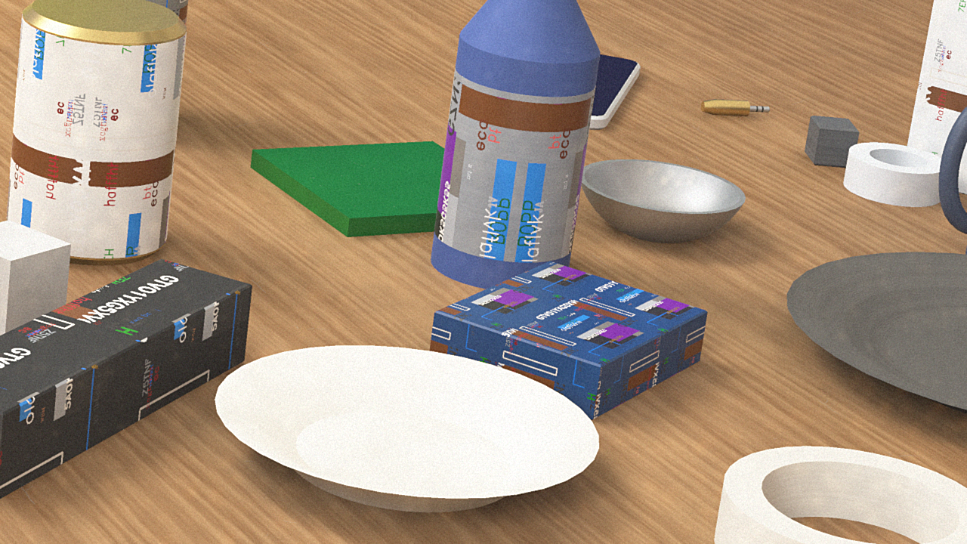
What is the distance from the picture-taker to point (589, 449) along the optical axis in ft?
3.659

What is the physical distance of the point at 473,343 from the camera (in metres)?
1.219

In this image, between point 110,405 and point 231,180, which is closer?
point 110,405

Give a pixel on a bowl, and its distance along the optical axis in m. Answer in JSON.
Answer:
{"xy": [660, 199], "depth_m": 1.476}

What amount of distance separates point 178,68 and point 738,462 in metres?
0.341

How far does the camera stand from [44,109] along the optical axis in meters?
1.275

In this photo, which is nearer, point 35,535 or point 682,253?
point 35,535

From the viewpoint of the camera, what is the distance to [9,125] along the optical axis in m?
1.480

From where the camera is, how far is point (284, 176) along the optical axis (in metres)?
1.433

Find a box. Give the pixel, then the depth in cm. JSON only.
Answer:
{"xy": [574, 334], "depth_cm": 122.0}

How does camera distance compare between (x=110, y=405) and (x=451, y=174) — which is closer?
(x=110, y=405)

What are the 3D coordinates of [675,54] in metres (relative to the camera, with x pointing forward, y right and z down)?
(1.796, 0.121, -0.136)

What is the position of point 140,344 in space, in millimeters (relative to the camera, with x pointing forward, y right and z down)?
(1118, -134, 29)

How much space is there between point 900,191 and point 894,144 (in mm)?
54

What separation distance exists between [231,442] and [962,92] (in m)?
0.597

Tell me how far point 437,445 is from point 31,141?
0.875 feet

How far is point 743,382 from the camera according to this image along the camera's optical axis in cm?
126.2

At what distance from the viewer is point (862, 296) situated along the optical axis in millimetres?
1358

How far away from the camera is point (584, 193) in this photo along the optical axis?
4.907 ft
